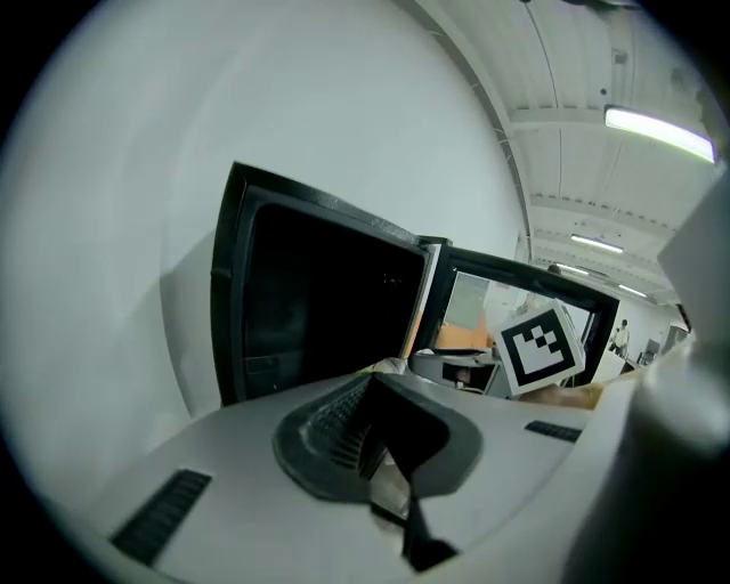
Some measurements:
Q1. From the camera, how far is the point at (422, 284)? No need to be exact. Reply in plain English.
A1. Roughly 15 in.

Q2. How far from the camera would you say the point at (235, 383) is? No need to be exact. Reply in plain English.
A2. 7 in from the camera.

Q3. So how much further back is the point at (470, 266) than the point at (462, 380), then? No need to be exact. Reply in plain English.
A3. Approximately 6 in.

Q4. Please compare the point at (511, 252) and the point at (240, 303) and say which is nearer to the camera. Reply in plain English.
A4. The point at (240, 303) is closest.

Q5. What is the distance between the camera and the point at (500, 301)? No need to be exact. Reply in plain English.
A5. It's about 71 in away.

Q6. Measure how far the point at (511, 252) and the point at (422, 284) are from each other. No need to be exact. Reply in plain English.
A6. About 120 in, straight-line.

